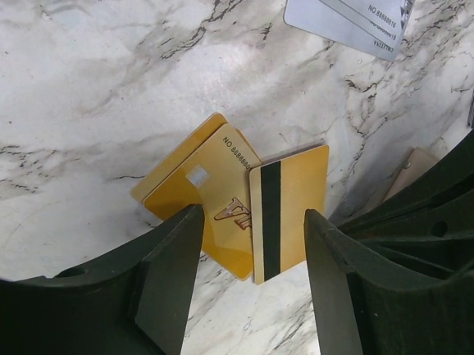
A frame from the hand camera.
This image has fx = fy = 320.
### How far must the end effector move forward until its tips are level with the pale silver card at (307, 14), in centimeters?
About 7.3 cm.

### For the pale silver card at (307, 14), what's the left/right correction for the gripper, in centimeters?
Looks like 2.6 cm right.

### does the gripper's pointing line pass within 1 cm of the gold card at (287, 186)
no

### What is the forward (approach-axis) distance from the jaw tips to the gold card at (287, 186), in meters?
0.032 m.

